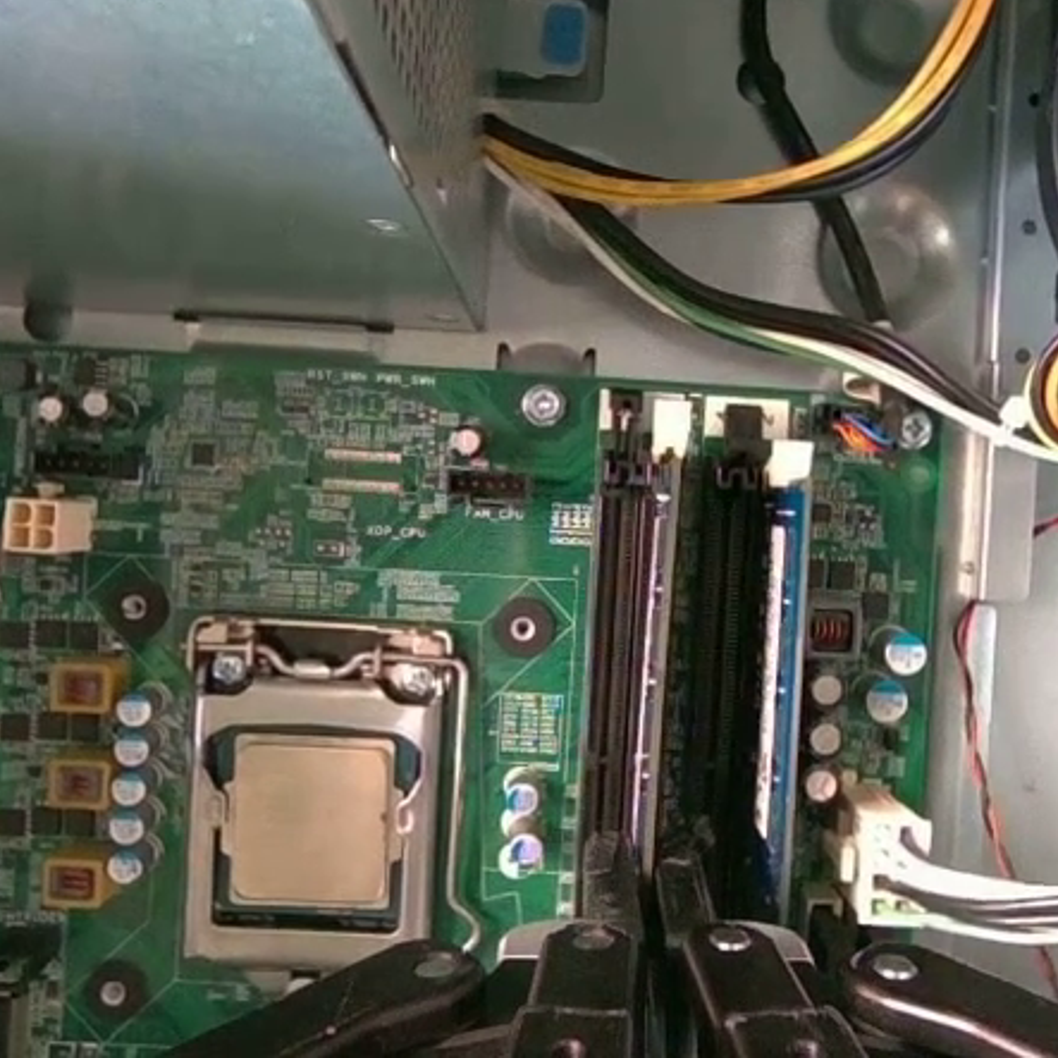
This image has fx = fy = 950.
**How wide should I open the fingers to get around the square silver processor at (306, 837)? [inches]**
1.2 inches

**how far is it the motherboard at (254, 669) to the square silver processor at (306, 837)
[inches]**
1.3 inches

